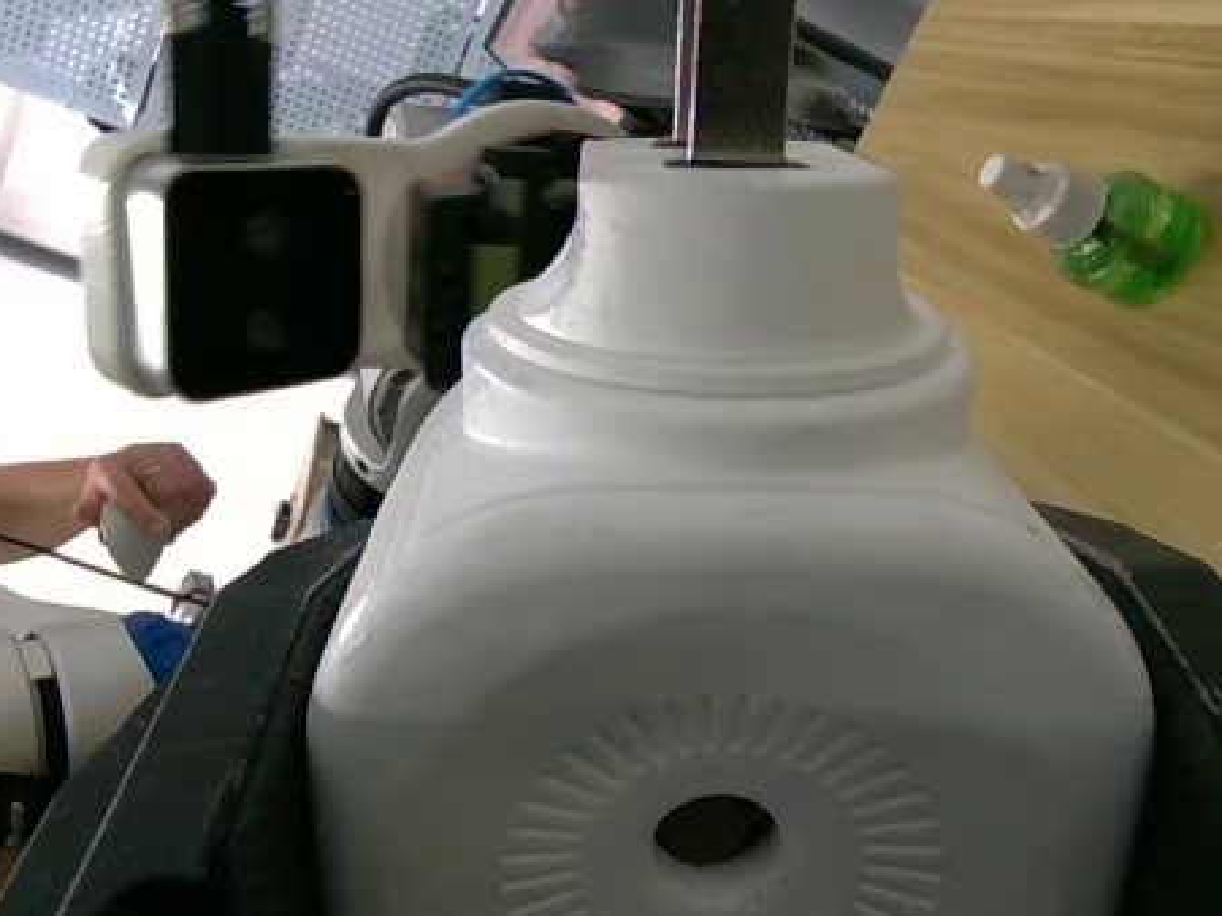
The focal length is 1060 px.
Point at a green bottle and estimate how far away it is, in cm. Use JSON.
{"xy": [1120, 231], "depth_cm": 36.9}
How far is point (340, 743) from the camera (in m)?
0.064
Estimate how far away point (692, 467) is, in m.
0.067
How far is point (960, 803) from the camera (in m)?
0.067
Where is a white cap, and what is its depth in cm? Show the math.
Position in the image: (1060, 201)
Opposite edges: (980, 180), (1098, 219)
Size in pixels = √((1098 − 980)² + (219 − 180)²) = 124 px
Physical size ≈ 4.2 cm
Depth = focal length × physical size / size in pixels = 1060 × 4.2 / 124 = 35.9 cm
